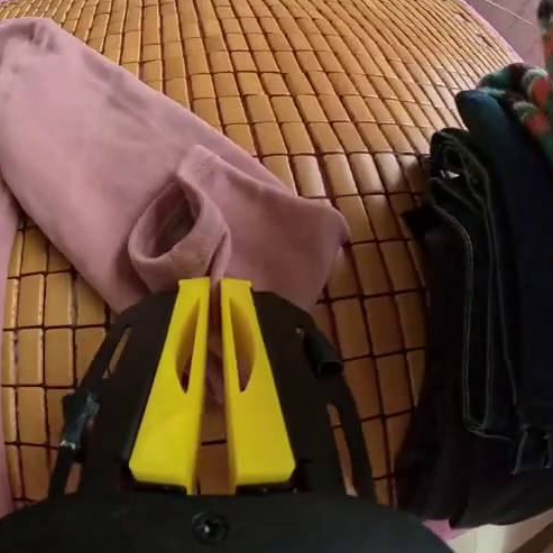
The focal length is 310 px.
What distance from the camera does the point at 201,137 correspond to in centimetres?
21.4

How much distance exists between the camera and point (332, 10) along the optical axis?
0.352 metres

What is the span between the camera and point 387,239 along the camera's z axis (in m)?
0.225

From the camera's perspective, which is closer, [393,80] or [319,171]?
[319,171]

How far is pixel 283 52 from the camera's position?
0.290m

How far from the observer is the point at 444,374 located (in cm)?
17.4

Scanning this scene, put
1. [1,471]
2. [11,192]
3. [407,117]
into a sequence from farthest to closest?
[407,117] → [11,192] → [1,471]

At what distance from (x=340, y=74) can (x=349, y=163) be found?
12.4 centimetres

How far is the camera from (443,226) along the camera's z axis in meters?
0.198

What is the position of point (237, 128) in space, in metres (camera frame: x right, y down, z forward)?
(-0.028, -0.120, 0.239)

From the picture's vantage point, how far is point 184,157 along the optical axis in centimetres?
20.7

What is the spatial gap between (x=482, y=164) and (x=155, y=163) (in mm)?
217

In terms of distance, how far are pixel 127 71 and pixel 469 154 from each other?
28.6cm

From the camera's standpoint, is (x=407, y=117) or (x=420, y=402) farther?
(x=407, y=117)

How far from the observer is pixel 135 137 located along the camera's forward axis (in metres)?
0.209

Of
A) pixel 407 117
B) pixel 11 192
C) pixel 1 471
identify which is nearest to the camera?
pixel 1 471

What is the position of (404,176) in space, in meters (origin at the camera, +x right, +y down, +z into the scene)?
(0.108, -0.081, 0.248)

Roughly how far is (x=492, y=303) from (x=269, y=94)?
241 millimetres

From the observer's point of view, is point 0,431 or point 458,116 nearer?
point 0,431

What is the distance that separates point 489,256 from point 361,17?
0.400m

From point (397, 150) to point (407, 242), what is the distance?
0.293 ft

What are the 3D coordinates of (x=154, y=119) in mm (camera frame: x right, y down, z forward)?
(-91, -124, 215)

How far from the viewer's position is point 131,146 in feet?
0.676
